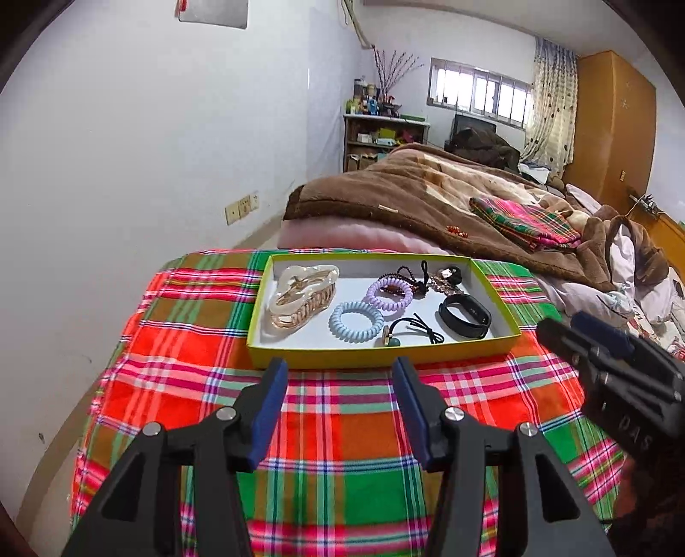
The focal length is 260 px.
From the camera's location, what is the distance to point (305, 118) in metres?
1.416

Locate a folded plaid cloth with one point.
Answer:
(527, 223)

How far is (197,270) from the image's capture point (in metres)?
0.346

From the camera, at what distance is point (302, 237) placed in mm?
545

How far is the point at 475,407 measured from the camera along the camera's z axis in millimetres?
204

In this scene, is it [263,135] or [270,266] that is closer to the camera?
[270,266]

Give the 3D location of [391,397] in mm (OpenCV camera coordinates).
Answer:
(46, 89, 214)

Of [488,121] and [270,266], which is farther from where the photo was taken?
[488,121]

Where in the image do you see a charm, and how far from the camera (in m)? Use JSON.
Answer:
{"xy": [407, 332], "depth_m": 0.273}

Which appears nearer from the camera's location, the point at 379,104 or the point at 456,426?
the point at 456,426

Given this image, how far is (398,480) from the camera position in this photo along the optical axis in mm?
158

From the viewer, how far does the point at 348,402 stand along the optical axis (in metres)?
0.211

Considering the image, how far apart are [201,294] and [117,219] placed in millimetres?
635

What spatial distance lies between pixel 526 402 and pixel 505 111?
2.788m

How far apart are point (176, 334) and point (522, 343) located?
40.3 cm

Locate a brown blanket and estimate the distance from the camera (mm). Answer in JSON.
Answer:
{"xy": [428, 193], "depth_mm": 653}

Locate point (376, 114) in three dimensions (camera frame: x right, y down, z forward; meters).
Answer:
(0.328, -1.584, 1.902)

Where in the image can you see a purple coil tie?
[390,294]

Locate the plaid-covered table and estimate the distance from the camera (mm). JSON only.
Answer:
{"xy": [326, 429], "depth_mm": 192}

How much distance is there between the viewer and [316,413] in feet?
0.662

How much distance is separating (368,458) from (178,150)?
104.1 centimetres

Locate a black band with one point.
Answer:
[466,316]

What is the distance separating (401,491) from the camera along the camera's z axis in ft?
0.495
